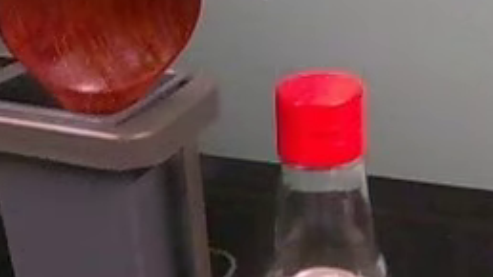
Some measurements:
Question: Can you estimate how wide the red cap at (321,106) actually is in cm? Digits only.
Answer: 2.7

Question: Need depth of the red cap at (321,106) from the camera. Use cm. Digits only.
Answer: 22.8

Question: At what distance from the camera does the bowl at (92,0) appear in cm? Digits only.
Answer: 22.4

